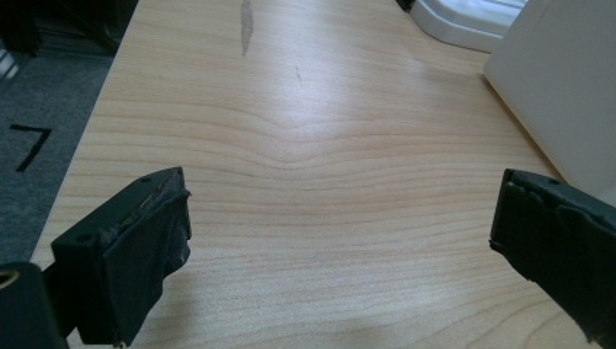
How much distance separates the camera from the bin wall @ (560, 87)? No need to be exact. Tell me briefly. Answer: Looks like 23 centimeters.
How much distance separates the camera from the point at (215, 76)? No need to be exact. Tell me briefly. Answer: Looks like 21 centimeters.
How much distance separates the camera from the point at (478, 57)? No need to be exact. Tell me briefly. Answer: Looks like 34 centimeters.
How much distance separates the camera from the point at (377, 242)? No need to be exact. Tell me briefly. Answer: Looks like 15 centimeters.
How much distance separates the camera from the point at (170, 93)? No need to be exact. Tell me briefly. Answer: Looks like 18 centimeters.
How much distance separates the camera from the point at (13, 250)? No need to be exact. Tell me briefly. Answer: Looks like 60 centimeters.
